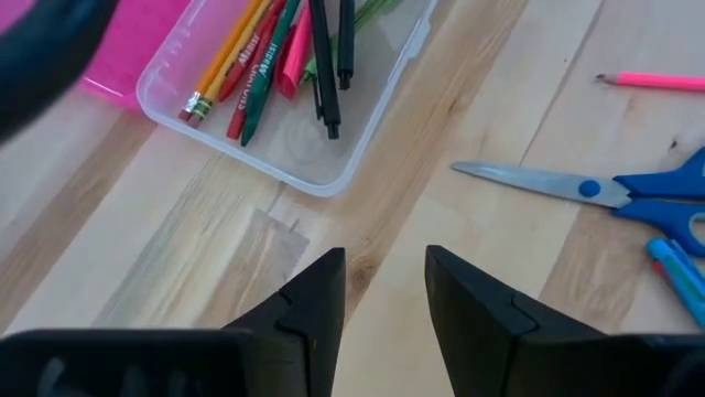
1. Please say if the black pen at pixel (326,105) is on the left or right of the tool.
Left.
2. Please say if the pink pencil at pixel (684,83) is on the left or right of the tool.
Right.
3. Please say if the yellow pencil at pixel (236,33) is on the left or right of the tool.
Left.
4. How big a vertical shift, in the end effector's frame, aims the gripper at the black pen at pixel (326,105)? A rough figure will do.
4 centimeters up.
5. By how much should the gripper move forward to bring its tips level with the yellow pencil at pixel (236,33)? A rough figure will do.
~16 centimeters.
6. What vertical offset, in the gripper frame, lies between the pink pencil at pixel (684,83) and the gripper's approach axis? A rough figure will do.
5 centimeters up.
